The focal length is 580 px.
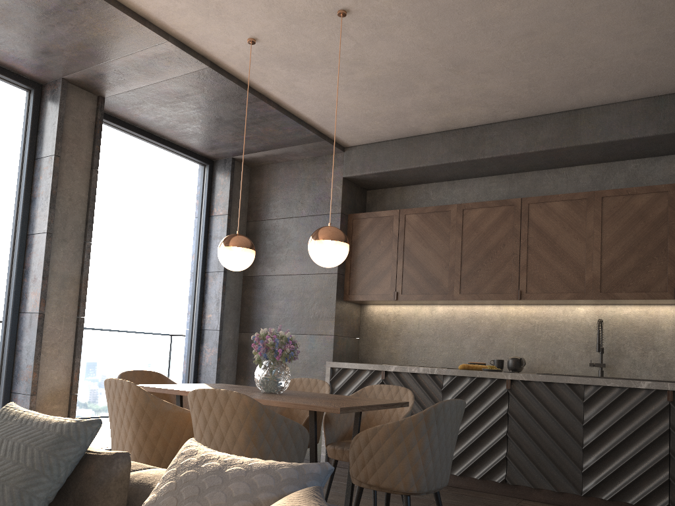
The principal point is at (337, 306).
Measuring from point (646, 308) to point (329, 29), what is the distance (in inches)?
126

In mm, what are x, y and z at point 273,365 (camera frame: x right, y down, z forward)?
(-370, 347, 3382)

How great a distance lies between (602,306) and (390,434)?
292 centimetres

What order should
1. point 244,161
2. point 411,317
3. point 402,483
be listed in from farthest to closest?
1. point 244,161
2. point 411,317
3. point 402,483

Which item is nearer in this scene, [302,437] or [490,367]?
[302,437]

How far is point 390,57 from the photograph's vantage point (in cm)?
397

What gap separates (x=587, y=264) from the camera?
15.0 ft

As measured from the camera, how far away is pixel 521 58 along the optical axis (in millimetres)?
3894

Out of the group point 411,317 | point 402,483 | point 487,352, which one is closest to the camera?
point 402,483

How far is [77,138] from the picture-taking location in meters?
4.58

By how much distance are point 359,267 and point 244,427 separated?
332 centimetres

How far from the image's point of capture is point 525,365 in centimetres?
484

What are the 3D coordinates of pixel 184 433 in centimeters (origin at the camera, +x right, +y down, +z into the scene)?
(-77, 64, 293)

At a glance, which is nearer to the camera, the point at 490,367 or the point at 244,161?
the point at 490,367

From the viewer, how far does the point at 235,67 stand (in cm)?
423

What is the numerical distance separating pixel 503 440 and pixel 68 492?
354 cm

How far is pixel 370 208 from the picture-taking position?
19.9ft

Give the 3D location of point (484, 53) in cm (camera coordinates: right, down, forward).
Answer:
(97, -167, 385)

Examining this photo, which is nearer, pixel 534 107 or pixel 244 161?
pixel 534 107

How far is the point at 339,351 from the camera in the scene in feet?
18.5

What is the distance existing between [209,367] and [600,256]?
3762 mm

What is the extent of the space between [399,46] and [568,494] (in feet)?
11.1

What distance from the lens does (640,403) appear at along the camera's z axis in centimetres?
407
